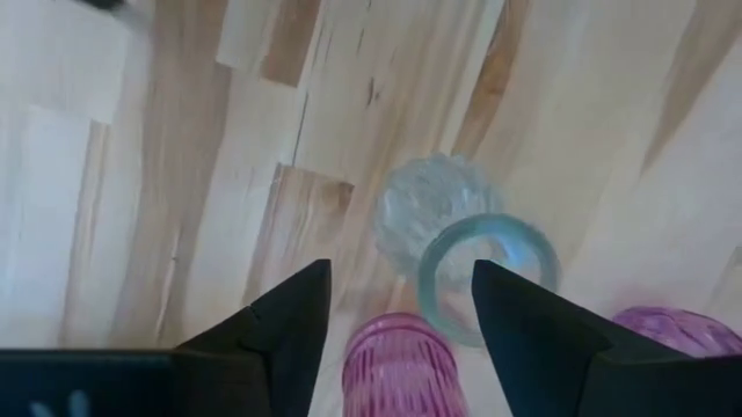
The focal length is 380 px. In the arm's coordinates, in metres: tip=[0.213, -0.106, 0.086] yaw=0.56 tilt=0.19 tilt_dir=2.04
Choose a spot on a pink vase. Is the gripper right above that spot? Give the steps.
Pink vase: pixel (400, 374)
Where the gripper would land: (389, 217)
Gap right in the picture ~ 0.002 m
Gap up in the picture ~ -0.065 m
Picture right, in the arm's axes = (cos(yaw), sin(yaw)) = (cos(0.56), sin(0.56)) = (0.847, 0.531)
Picture up, in the arm's axes = (-sin(yaw), cos(yaw)) = (-0.531, 0.847)
Move = gap right * picture right + gap up * picture up = 0.002 * (0.847, 0.531) + (-0.065) * (-0.531, 0.847) = (0.036, -0.054) m
Goal = tip + move = (0.213, -0.106) + (0.036, -0.054) = (0.249, -0.160) m
Distance to move = sqrt(0.036**2 + (-0.054)**2) = 0.065 m
Lined up (within 0.02 m)? 0.065 >= 0.02, so no
